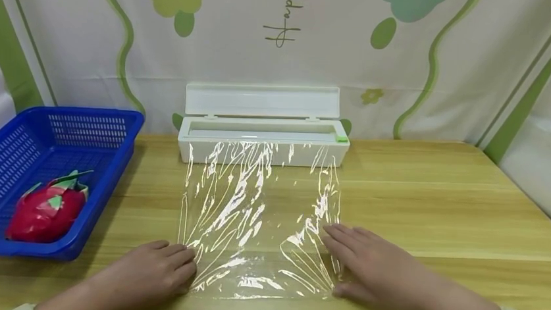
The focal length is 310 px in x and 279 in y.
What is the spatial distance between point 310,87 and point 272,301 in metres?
0.457

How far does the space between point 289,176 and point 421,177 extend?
0.285 meters

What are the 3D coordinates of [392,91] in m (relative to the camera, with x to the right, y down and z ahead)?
(0.255, -0.157, 0.710)

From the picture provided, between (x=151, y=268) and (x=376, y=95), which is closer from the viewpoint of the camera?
(x=151, y=268)

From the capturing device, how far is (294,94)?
67.6 cm

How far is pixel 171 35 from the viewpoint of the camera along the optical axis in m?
0.561

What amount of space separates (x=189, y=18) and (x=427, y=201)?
0.593m

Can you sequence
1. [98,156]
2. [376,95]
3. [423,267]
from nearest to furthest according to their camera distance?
[423,267], [98,156], [376,95]

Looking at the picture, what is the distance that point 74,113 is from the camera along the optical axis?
600 millimetres

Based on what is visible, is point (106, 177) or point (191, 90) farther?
point (191, 90)

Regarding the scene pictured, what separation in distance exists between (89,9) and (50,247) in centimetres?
45.9

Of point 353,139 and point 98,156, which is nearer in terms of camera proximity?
point 98,156

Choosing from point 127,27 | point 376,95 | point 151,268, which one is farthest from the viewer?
point 376,95

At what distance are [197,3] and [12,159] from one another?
0.489 meters

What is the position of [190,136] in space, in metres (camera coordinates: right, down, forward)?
(-0.175, -0.042, 0.613)

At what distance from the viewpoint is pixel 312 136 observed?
0.671 metres

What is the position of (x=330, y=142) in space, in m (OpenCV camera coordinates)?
(0.107, -0.029, 0.631)

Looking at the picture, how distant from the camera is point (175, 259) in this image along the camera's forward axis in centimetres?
41.6

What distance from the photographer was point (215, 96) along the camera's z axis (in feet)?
2.144

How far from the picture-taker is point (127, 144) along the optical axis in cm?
53.4

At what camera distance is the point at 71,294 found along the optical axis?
0.331m

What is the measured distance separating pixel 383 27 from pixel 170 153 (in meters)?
0.509

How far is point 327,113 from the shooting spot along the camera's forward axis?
685 millimetres
